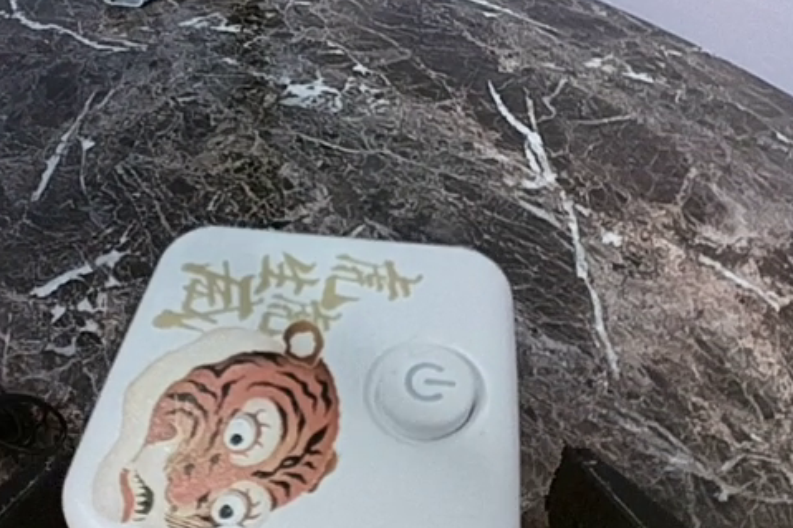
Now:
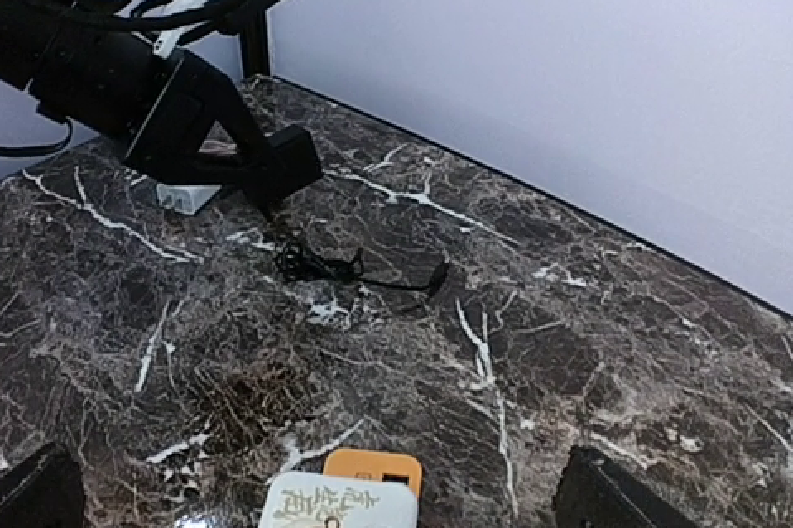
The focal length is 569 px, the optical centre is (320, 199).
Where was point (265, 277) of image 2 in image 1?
[226, 58]
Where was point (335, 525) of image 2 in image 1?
[310, 344]
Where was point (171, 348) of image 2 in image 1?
[88, 144]
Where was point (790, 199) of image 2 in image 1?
out of view
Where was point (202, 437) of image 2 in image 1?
[115, 256]
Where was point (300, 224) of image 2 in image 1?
[276, 6]
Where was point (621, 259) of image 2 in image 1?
[688, 61]
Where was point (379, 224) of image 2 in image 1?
[379, 5]
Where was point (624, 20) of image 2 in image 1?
out of view
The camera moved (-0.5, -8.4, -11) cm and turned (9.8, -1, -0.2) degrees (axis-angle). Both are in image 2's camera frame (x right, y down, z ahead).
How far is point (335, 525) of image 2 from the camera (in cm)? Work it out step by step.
Match in image 1: (310, 344)
Lens distortion: too large to triangulate
Depth by eye ~ 17.9 cm
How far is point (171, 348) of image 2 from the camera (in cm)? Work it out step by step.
Match in image 1: (88, 144)
Lens distortion: too large to triangulate
Depth by eye ~ 37.0 cm
